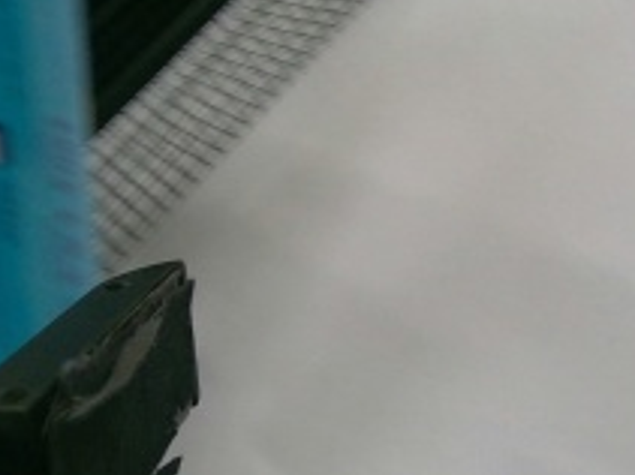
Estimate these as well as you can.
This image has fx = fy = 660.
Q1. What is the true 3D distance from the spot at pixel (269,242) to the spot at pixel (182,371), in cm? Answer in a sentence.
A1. From the spot at pixel (269,242) to the spot at pixel (182,371) it is 26.4 cm.

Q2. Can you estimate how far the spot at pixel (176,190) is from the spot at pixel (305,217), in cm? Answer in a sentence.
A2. The distance separating the spot at pixel (305,217) and the spot at pixel (176,190) is roughly 12.0 cm.

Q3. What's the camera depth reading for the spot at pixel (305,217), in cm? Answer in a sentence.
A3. The range from the camera to the spot at pixel (305,217) is 35.1 cm.

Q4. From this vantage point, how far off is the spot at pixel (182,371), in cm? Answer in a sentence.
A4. From where the picture was taken, the spot at pixel (182,371) is about 9.2 cm away.

